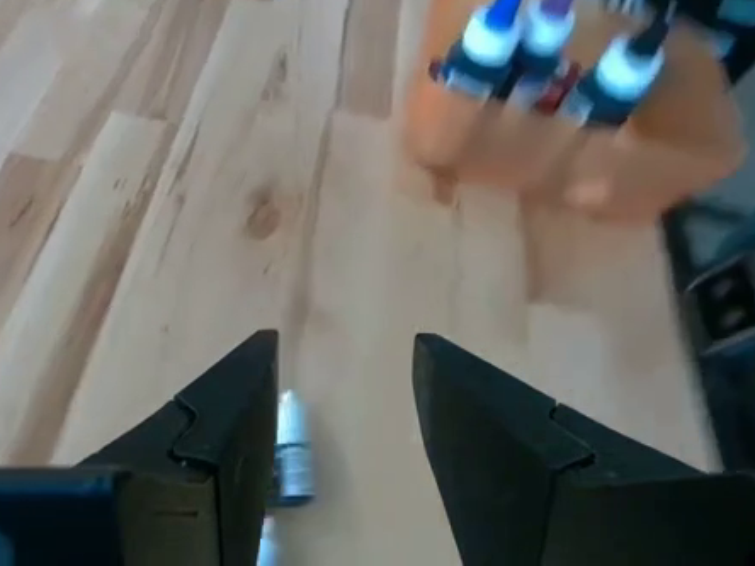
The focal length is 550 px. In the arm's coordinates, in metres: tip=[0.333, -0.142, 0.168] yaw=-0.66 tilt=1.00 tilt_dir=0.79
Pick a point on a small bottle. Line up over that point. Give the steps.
Small bottle: pixel (291, 468)
Spot straight below the gripper: (264, 528)
Offset right in the picture ≈ 0.008 m
Offset up in the picture ≈ 0.020 m
Picture right, in the arm's axes = (cos(yaw), sin(yaw)) = (cos(-0.66), sin(-0.66)) = (0.790, -0.613)
Picture up, in the arm's axes = (-sin(yaw), cos(yaw)) = (0.613, 0.790)
Move = offset right × picture right + offset up × picture up = 0.008 × (0.790, -0.613) + 0.020 × (0.613, 0.790) = (0.019, 0.011) m
Goal = tip + move = (0.333, -0.142) + (0.019, 0.011) = (0.352, -0.131) m
Distance to move = √(0.019² + 0.011²) = 0.022 m
Lined up before moving (within 0.02 m)? 0.022 ≥ 0.02, so no
